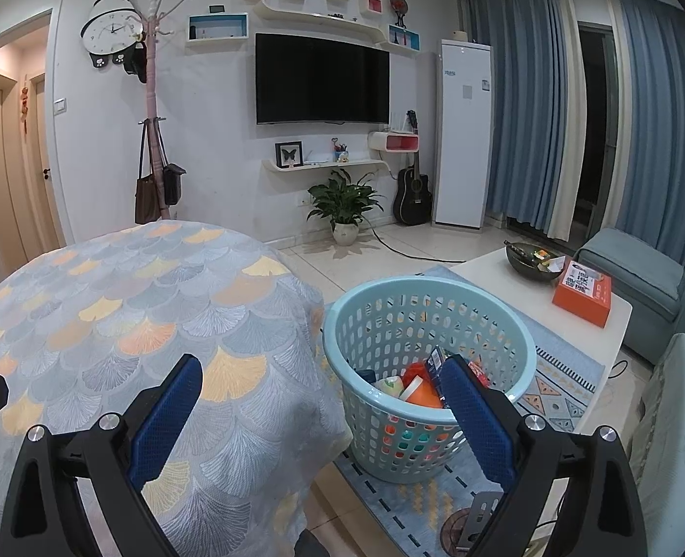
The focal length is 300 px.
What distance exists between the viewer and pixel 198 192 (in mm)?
1630

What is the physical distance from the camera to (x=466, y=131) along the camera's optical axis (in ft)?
7.026

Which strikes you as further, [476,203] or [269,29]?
[476,203]

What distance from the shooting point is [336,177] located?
211.3 centimetres

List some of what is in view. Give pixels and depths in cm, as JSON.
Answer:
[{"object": "low white coffee table", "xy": [495, 278], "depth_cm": 96.0}, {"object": "coat stand", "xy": [155, 131], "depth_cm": 116.9}, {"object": "dark bowl", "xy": [532, 258], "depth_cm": 98.5}, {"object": "pale blue plastic basket", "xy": [375, 322], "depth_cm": 45.5}, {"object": "orange wrapper", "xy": [419, 391], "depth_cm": 39.6}, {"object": "orange box", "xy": [583, 293], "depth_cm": 74.7}]

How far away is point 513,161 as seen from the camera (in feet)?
7.351

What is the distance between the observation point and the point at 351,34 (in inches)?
65.68

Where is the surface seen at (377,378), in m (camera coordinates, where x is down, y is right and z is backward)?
(0.173, 0.061, -0.500)

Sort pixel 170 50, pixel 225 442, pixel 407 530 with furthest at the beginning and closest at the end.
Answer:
1. pixel 170 50
2. pixel 407 530
3. pixel 225 442

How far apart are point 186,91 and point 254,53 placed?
0.489m

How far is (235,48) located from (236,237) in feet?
5.683

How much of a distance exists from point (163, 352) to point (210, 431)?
0.085 meters

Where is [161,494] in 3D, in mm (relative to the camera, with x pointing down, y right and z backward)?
(113, -91, -105)

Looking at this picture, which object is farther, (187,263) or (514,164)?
(514,164)

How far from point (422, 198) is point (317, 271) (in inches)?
51.74

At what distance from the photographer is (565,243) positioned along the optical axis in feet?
7.211

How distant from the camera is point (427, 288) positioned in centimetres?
45.1

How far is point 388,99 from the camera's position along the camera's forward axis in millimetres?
2022
